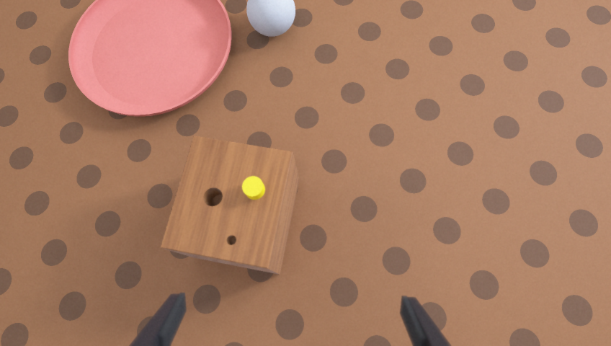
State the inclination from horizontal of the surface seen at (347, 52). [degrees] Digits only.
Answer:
0
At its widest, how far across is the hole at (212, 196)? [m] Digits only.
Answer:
0.011
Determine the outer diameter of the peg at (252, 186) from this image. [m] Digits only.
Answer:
0.012
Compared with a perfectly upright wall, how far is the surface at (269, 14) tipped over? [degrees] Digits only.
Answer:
42
